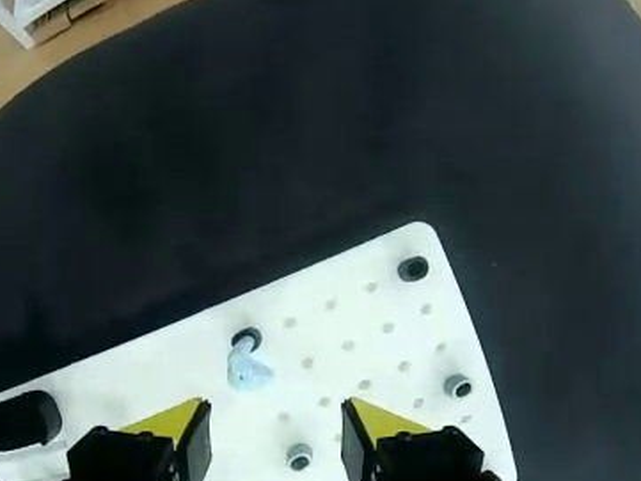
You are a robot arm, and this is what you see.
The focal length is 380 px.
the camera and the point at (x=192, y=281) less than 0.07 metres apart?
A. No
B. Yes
A. No

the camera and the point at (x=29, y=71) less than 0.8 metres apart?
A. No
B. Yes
A. No

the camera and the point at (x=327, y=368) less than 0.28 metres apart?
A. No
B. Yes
B. Yes

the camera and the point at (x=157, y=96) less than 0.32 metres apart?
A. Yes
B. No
A. Yes

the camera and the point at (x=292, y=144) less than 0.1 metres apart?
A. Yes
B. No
B. No

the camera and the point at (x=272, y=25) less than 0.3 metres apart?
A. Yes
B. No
A. Yes

